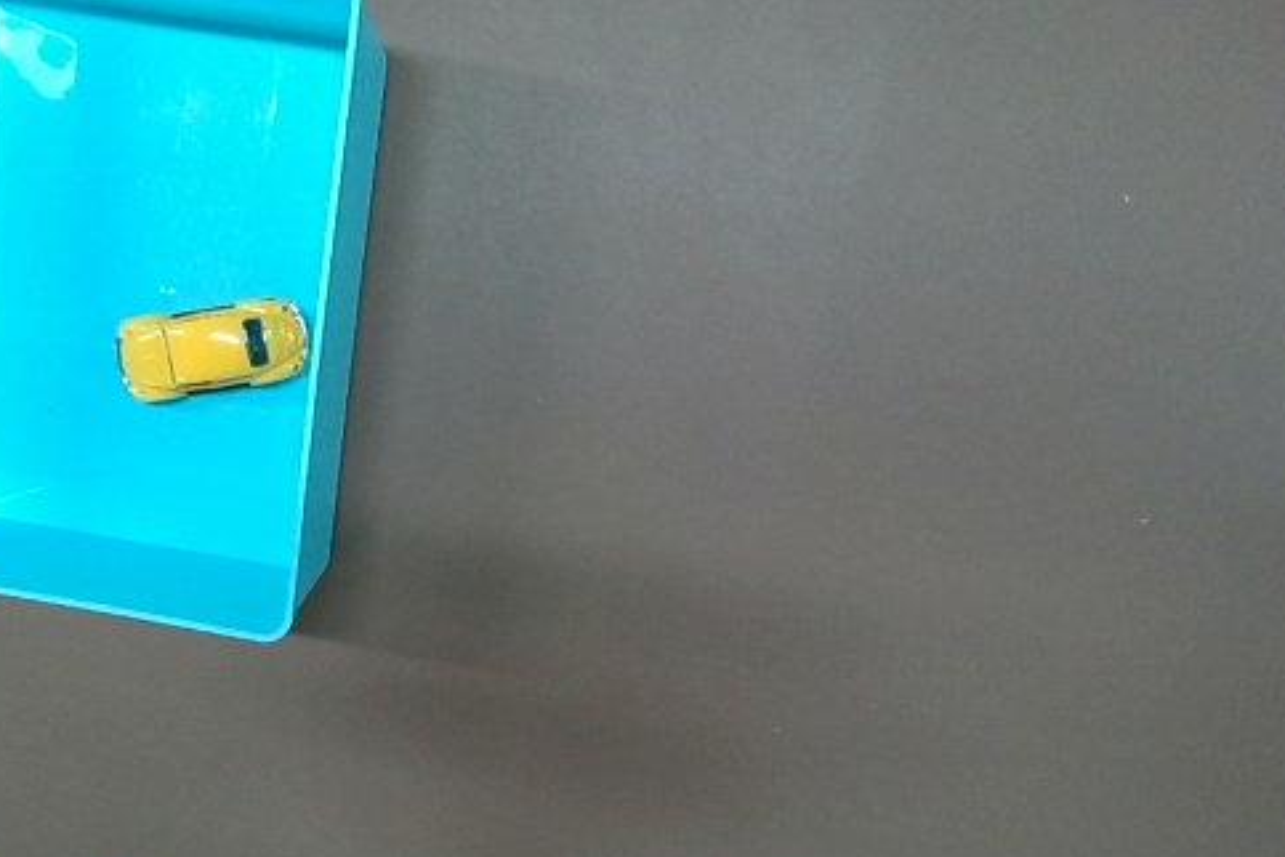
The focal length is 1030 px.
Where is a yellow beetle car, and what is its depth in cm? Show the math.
Position in the image: (176, 355)
Endpoints: (207, 309), (219, 388)
Apparent span = √((219 − 207)² + (388 − 309)²) = 80 px
True span ≈ 4.3 cm
Distance = focal length × true span ÷ apparent span = 1030 × 4.3 ÷ 80 = 55.4 cm
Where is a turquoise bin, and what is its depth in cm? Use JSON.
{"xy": [105, 129], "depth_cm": 57.7}
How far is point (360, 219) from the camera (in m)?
0.54
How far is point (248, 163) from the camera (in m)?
0.57
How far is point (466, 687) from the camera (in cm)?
62.8
